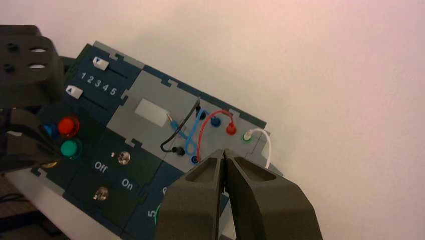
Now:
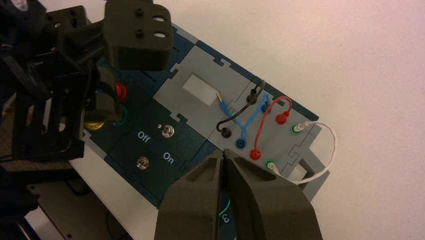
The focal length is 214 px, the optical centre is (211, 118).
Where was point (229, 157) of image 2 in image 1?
on the gripper
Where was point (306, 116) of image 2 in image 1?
[254, 124]
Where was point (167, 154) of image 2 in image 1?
[126, 181]
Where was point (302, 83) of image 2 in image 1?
[255, 91]
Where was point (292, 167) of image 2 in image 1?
hidden
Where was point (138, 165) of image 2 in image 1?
[95, 197]
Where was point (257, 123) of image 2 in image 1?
[209, 137]
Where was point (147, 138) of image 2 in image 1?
[104, 168]
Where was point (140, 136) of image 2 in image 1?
[97, 166]
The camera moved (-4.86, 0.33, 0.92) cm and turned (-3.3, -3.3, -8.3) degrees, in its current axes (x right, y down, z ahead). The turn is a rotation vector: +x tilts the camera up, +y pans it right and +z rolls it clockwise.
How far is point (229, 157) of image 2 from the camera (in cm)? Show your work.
Match in image 1: it moves with the camera, so can't triangulate
Depth by eye ≈ 12.2 cm
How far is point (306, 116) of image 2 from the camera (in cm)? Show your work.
Match in image 1: (254, 124)
Lens distortion: small
Corrected for the turn = (254, 124) rotated by (3.3, 3.3, 8.3) degrees = (266, 119)
Parallax in x = 266 − 306 = -40 px
Pixels from centre = 266 − 211 = 55 px
Depth = (focal length × move right − pixels from centre × move ahead) / parallax = (214 × (-4.86) − 55 × 0.92) / (-40) = (-1040.04 − 50.6) / (-40) = -1090.64 / (-40) = 27.3 cm
